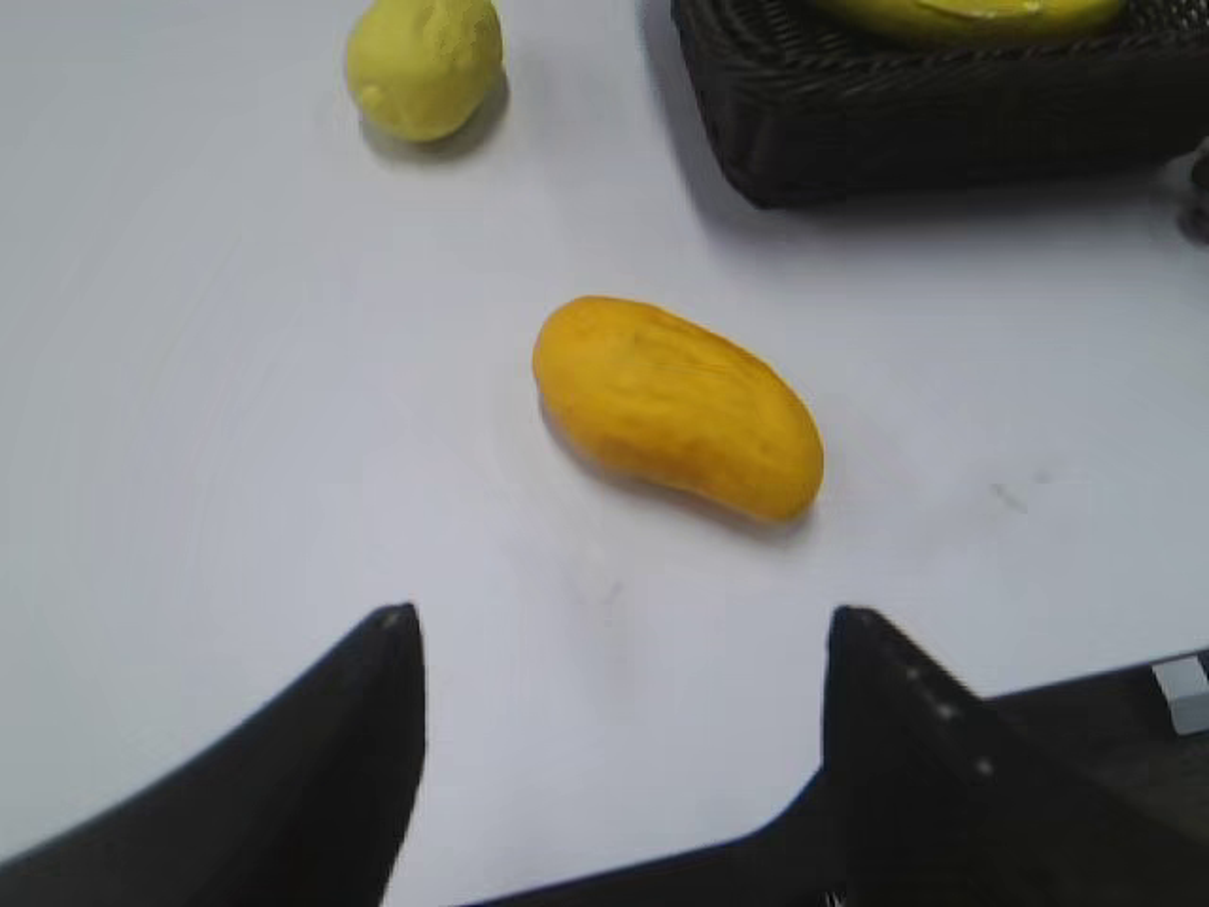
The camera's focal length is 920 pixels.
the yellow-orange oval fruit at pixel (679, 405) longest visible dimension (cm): 11.3
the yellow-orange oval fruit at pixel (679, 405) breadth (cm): 6.1
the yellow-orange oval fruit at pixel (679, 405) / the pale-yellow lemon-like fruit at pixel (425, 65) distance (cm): 19.0
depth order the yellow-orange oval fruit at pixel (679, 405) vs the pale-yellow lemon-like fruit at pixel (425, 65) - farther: pale-yellow lemon-like fruit
